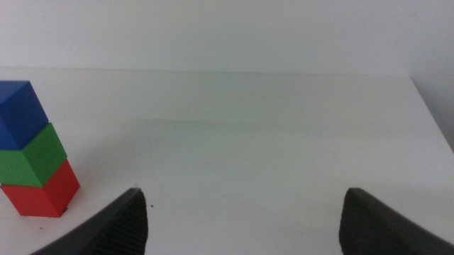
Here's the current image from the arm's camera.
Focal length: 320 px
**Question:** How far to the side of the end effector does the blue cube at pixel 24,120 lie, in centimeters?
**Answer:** 20.1 centimeters left

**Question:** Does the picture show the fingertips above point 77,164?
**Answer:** no

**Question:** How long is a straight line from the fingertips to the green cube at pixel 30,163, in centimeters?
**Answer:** about 28.6 centimeters

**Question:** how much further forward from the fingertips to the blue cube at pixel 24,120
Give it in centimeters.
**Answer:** about 19.0 centimeters

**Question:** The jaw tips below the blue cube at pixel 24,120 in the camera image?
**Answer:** yes

